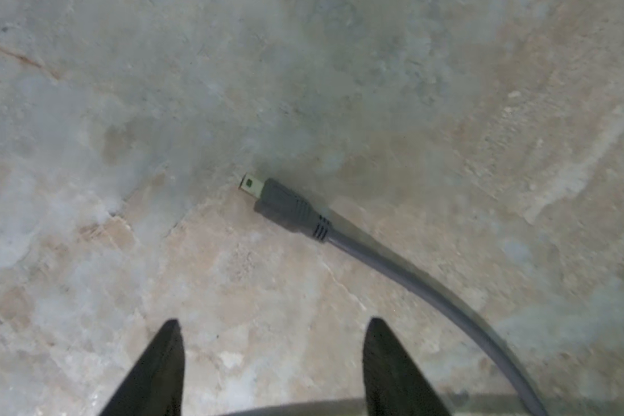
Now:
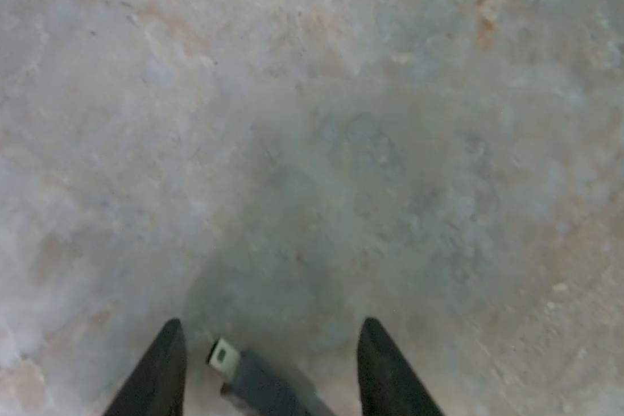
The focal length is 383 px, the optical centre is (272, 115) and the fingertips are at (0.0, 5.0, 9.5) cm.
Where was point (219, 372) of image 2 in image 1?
[250, 194]
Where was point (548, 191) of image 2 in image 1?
[493, 19]
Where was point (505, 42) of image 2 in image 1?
out of view
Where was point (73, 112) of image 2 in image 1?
[106, 37]
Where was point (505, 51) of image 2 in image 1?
out of view
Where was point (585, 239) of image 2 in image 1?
[531, 52]
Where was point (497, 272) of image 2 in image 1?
[458, 92]
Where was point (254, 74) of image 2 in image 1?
out of view
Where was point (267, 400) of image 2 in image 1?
[287, 206]
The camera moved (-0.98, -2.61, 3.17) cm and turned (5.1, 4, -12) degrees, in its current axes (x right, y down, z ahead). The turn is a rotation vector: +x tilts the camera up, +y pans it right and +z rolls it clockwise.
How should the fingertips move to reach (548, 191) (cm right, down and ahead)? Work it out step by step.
Same point in image 1: (493, 19)
Lens distortion: small, but non-square pixels can throw off triangulation
Estimated depth ≈ 12.0 cm
Right of the camera ≈ 8.7 cm
Down from the camera ≈ 2.2 cm
Offset = (right, down, depth) − fingertips = (8.7, 2.2, 12.0) − (0.0, 5.0, 9.5) = (8.7, -2.8, 2.5) cm
If I closed now, would that point be between the fingertips? no
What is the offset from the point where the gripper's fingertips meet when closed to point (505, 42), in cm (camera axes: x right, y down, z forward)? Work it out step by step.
Same point in image 1: out of view, so can't triangulate
Estimated depth ≈ 12.3 cm
Right of the camera = (x − centre x) × depth / focal length = (505 − 272) × 12.3 / 383 = 7.5 cm
Down from the camera = (y − centre y) × depth / focal length = (42 − 115) × 12.3 / 383 = -2.3 cm
Offset = (right, down, depth) − fingertips = (7.5, -2.3, 12.3) − (0.0, 5.0, 9.5) = (7.5, -7.3, 2.8) cm
If I closed now, would that point be between the fingertips? no
